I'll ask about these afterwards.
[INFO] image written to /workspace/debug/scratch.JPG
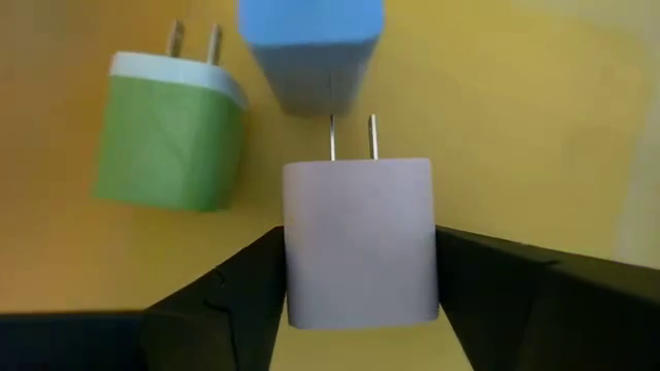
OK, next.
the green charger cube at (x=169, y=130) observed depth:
9 cm.
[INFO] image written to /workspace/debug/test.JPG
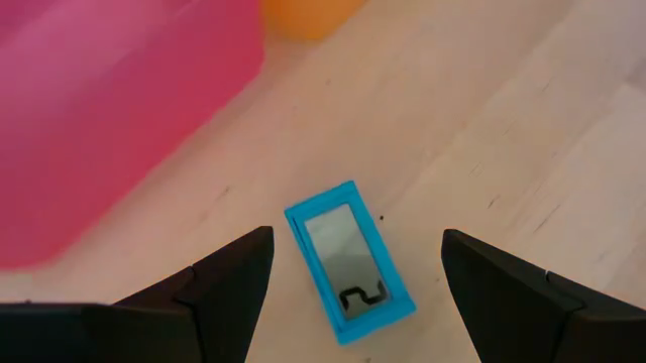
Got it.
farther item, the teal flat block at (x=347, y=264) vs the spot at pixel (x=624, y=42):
The spot at pixel (x=624, y=42).
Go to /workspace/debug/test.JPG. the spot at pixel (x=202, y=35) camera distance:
13 cm.
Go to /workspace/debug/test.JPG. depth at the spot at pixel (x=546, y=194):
16 cm.
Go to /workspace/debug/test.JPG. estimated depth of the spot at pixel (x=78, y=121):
12 cm.
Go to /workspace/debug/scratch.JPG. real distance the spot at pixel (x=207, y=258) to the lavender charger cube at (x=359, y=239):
6 cm.
